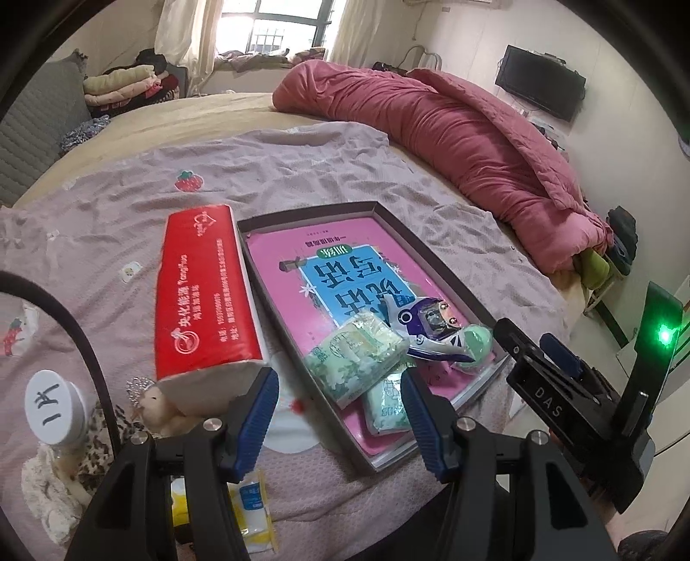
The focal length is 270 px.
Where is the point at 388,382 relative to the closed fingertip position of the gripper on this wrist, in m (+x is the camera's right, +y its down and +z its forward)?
(0.038, 0.031, 0.075)

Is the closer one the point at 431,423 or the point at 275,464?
the point at 431,423

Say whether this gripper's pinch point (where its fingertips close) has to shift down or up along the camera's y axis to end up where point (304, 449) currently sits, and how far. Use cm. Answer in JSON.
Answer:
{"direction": "down", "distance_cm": 8.3}

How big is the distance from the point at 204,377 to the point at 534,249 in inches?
24.73

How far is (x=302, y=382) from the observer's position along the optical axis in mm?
223

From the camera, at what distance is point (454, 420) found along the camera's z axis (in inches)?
3.03

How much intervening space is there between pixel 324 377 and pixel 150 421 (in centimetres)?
14.0

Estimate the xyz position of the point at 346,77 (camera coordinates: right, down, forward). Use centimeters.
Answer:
(2.2, -88.3, 76.7)

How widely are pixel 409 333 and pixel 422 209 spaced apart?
0.978ft

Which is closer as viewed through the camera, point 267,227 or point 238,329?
point 238,329

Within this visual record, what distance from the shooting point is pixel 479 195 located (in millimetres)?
565

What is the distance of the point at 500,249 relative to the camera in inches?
17.31

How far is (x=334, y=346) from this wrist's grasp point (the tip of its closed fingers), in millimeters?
76

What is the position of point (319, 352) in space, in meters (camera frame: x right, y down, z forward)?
(-0.017, 0.040, 0.205)

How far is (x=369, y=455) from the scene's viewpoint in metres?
0.18

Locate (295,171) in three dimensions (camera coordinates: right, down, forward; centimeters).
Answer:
(-8.9, -25.0, 46.4)

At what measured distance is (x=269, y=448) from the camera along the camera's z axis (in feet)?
0.59

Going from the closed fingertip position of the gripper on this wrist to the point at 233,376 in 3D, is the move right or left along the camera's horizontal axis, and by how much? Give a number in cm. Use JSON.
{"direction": "left", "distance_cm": 6.4}

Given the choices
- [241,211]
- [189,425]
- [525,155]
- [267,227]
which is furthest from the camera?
[525,155]

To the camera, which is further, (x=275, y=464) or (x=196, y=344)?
(x=275, y=464)

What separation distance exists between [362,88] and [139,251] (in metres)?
0.95

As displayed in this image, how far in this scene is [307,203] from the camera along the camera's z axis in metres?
0.41

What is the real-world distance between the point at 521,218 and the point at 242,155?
0.63 meters

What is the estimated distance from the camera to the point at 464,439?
67 millimetres

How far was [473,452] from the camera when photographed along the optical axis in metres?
0.06

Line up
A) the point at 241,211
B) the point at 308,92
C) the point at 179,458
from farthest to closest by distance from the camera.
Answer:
the point at 308,92
the point at 241,211
the point at 179,458

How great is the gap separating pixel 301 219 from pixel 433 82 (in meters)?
0.76
